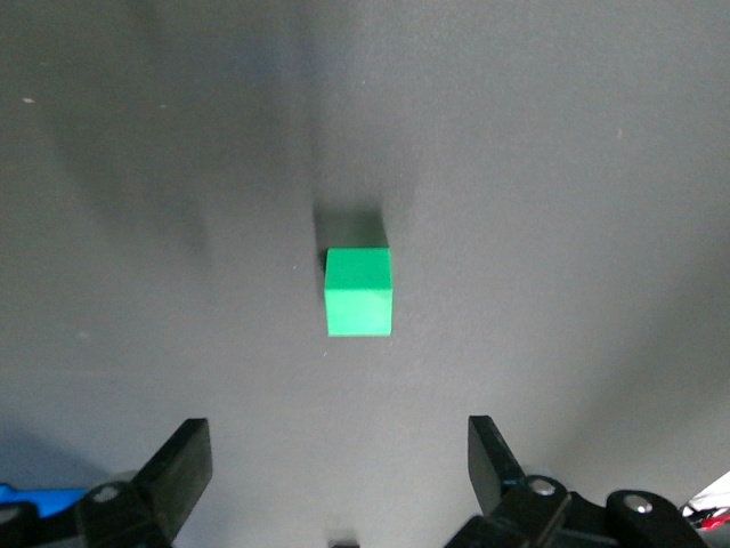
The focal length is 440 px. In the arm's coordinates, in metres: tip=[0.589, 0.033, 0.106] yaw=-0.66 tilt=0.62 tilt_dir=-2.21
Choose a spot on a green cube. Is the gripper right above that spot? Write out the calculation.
Green cube: pixel (358, 276)
Where the gripper would land: (343, 298)
Error right in the picture ≈ 0.008 m
Error up in the picture ≈ 0.005 m
Picture right, in the arm's axes = (cos(yaw), sin(yaw)) = (cos(-0.66), sin(-0.66)) = (0.790, -0.613)
Picture up, in the arm's axes = (-sin(yaw), cos(yaw)) = (0.613, 0.790)
Move = error right · picture right + error up · picture up = 0.008 · (0.790, -0.613) + 0.005 · (0.613, 0.790) = (0.009, -0.001) m
Goal = tip + move = (0.589, 0.033) + (0.009, -0.001) = (0.598, 0.032) m
Distance to move = √(0.009² + (-0.001)²) = 0.009 m
Lined up (within 0.02 m)? 0.009 < 0.02, so yes
